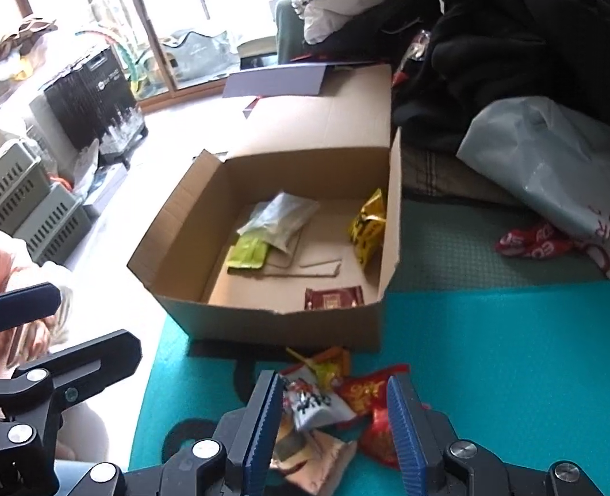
1. Depth of pixel (461, 161) from the viewer?
43.4 cm
2. Depth of pixel (538, 114) from the viewer?
30.4 cm
3. Depth of pixel (139, 12) from the viewer?
163.3 cm
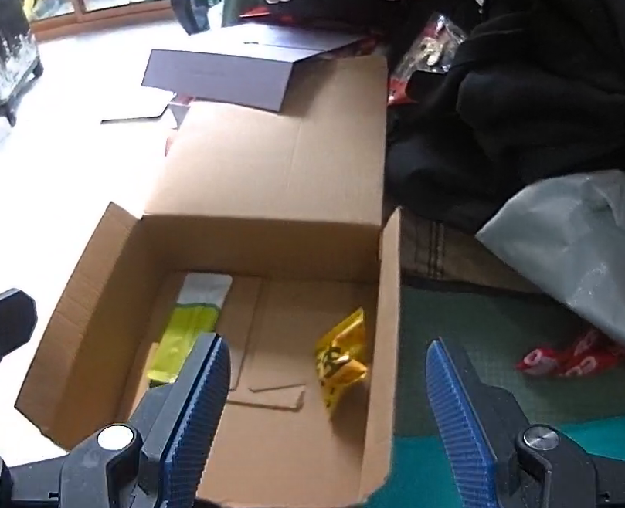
4. Depth of pixel (305, 323) from the viewer?
44.8 cm
5. Depth of pixel (140, 17) from the viewer?
189.9 cm
6. Depth of pixel (523, 368) from the viewer?
39.3 cm
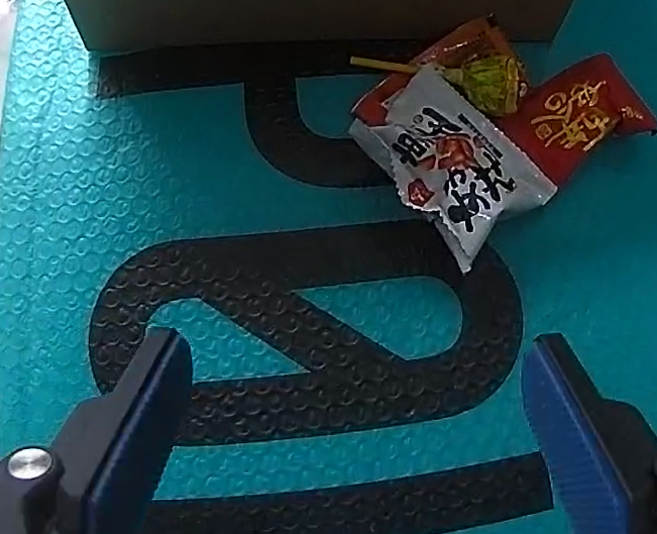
7. Depth of pixel (303, 91) from the viewer?
26.5 cm
8. Depth of pixel (181, 147) from the viewer?
25.5 cm
9. Depth of pixel (599, 182) from the viewer?
25.8 cm
